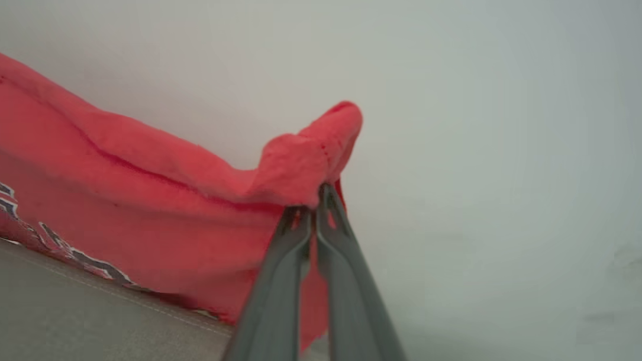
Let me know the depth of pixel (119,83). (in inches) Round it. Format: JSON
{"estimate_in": 11}
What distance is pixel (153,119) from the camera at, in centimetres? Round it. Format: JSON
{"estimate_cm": 30}
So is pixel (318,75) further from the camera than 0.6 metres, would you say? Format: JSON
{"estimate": false}
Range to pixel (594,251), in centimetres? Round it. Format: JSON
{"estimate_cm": 31}
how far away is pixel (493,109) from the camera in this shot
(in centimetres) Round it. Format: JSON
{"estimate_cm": 25}
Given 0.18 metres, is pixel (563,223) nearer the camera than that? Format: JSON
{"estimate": false}
